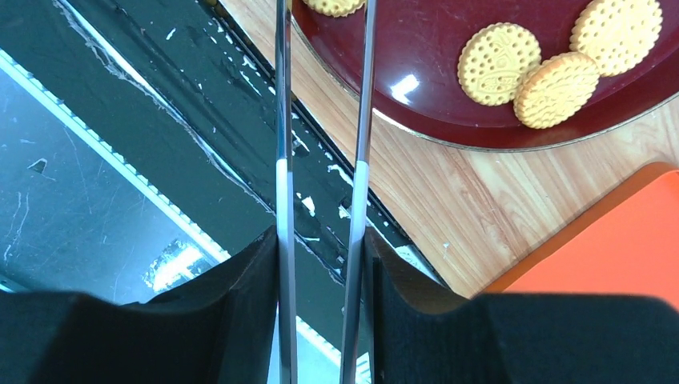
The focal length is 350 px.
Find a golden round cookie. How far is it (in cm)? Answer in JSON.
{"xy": [618, 24], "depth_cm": 19.8}
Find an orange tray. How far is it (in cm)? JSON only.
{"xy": [612, 255], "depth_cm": 27.7}
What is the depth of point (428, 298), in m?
0.073
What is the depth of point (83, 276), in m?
0.286
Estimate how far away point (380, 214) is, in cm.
26.8
